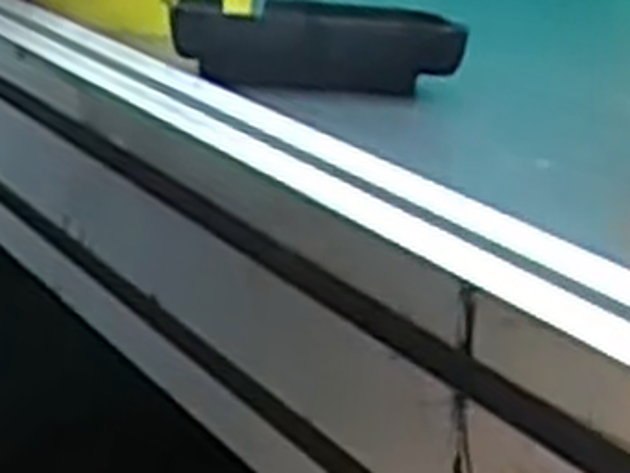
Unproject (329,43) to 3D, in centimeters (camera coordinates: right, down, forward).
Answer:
(0.5, -6.9, 49.2)

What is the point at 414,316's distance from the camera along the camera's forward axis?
0.957 feet

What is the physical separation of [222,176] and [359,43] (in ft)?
0.505

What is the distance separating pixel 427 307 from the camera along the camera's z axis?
0.288 meters

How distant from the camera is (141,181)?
40.9cm

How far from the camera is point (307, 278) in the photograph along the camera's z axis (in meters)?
0.323

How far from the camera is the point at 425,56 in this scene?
493 mm

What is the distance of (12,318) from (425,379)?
0.439 meters

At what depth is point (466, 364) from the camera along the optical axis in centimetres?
27.9

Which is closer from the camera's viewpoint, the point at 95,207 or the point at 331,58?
the point at 95,207

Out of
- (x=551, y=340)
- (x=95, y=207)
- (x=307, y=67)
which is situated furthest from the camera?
(x=307, y=67)

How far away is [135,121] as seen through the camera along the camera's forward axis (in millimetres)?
402

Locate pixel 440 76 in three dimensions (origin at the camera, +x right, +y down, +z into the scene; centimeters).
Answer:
(4.6, -5.9, 50.3)

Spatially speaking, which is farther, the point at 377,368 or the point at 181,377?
the point at 181,377

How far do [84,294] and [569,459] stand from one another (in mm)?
229

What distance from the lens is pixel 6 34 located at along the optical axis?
508mm

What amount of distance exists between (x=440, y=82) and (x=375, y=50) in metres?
0.029

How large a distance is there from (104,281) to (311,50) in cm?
11.9

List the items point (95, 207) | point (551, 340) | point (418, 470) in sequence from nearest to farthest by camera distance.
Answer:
point (551, 340), point (418, 470), point (95, 207)

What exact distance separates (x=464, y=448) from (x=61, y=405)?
46.5 centimetres

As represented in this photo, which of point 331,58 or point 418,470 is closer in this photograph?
point 418,470

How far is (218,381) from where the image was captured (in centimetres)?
37.3

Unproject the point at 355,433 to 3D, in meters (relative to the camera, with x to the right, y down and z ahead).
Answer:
(0.009, 0.046, 0.318)
